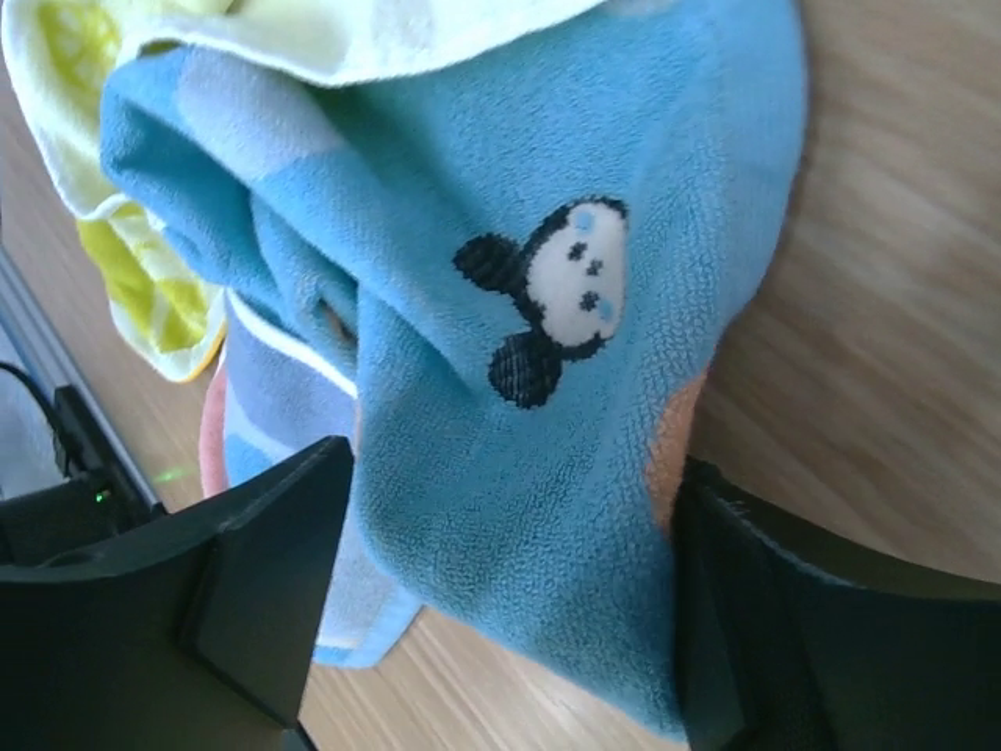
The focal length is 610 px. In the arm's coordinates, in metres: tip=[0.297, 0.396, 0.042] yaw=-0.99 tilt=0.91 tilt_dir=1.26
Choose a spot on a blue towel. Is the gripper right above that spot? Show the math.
Blue towel: at (534, 227)
Going straight down, the gripper lands at: (491, 448)
Offset right in the image ≈ 0.000 m
Offset up in the image ≈ 0.053 m
Image right, in the arm's axes = (cos(yaw), sin(yaw)) = (cos(-0.99), sin(-0.99)) = (0.549, -0.836)
Image up, in the arm's axes = (-sin(yaw), cos(yaw)) = (0.836, 0.549)
Move = offset right · image right + offset up · image up = 0.000 · (0.549, -0.836) + 0.053 · (0.836, 0.549) = (0.044, 0.029) m
New position = tip + move = (0.297, 0.396) + (0.044, 0.029) = (0.341, 0.425) m
Length of the move = √(0.044² + 0.029²) = 0.053 m
Lined up (within 0.02 m)? 0.053 ≥ 0.02, so no
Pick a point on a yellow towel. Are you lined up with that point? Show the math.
Yellow towel: at (60, 43)
Going straight down, the gripper lands at: (491, 448)
Offset right in the image ≈ -0.173 m
Offset up in the image ≈ 0.116 m
Image right, in the arm's axes = (cos(yaw), sin(yaw)) = (cos(-0.99), sin(-0.99)) = (0.549, -0.836)
Image up, in the arm's axes = (-sin(yaw), cos(yaw)) = (0.836, 0.549)
Move = offset right · image right + offset up · image up = -0.173 · (0.549, -0.836) + 0.116 · (0.836, 0.549) = (0.002, 0.208) m
New position = tip + move = (0.297, 0.396) + (0.002, 0.208) = (0.299, 0.604) m
Length of the move = √(0.002² + 0.208²) = 0.208 m
Lined up (within 0.02 m)? 0.208 ≥ 0.02, so no
